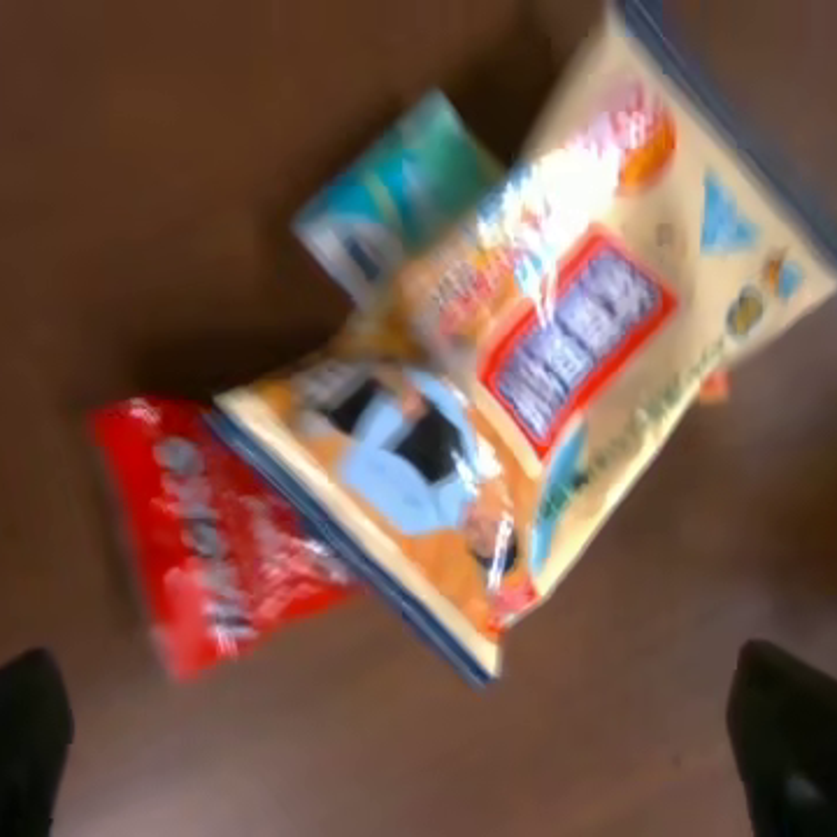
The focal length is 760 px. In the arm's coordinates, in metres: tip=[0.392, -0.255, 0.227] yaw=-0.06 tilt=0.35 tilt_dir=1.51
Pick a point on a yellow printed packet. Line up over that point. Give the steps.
Yellow printed packet: pixel (456, 449)
Spot straight below the gripper: (402, 470)
Gap right in the image ~ 0.019 m
Gap up in the image ~ 0.006 m
Image right, in the arm's axes = (cos(yaw), sin(yaw)) = (cos(-0.06), sin(-0.06)) = (0.998, -0.060)
Image up, in the arm's axes = (-sin(yaw), cos(yaw)) = (0.060, 0.998)
Move = gap right * image right + gap up * image up = 0.019 * (0.998, -0.060) + 0.006 * (0.060, 0.998) = (0.019, 0.005) m
Target = tip + move = (0.392, -0.255) + (0.019, 0.005) = (0.411, -0.250) m
Length of the move = sqrt(0.019**2 + 0.005**2) = 0.01965 m
Already lined up (within 0.02 m)? 0.01965 < 0.02, so yes
